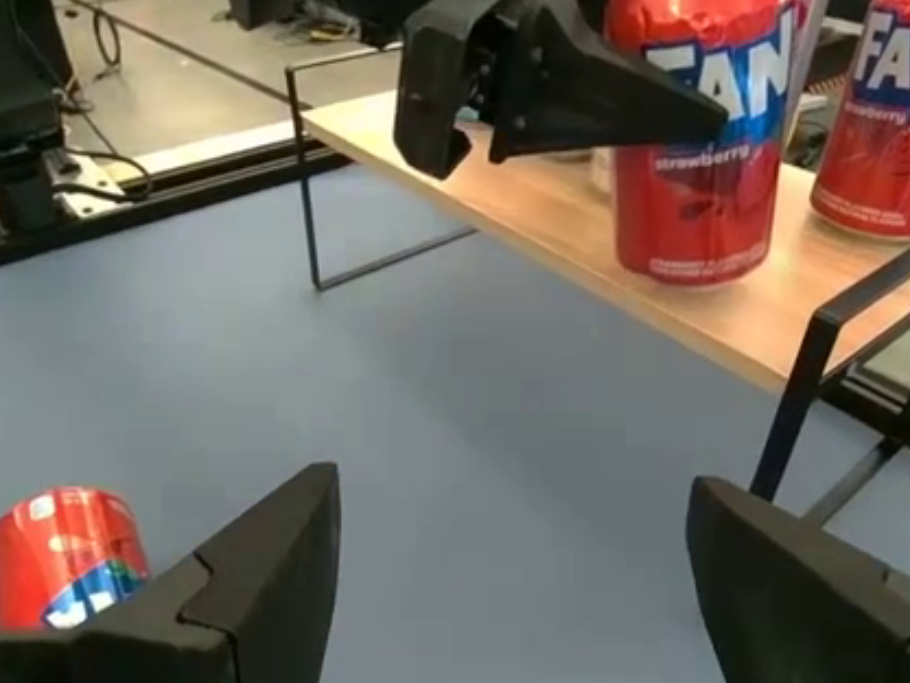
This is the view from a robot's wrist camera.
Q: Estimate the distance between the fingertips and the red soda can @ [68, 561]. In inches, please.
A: 11 inches
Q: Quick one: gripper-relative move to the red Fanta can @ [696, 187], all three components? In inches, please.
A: 3 inches to the right; 1 inch up; 7 inches forward
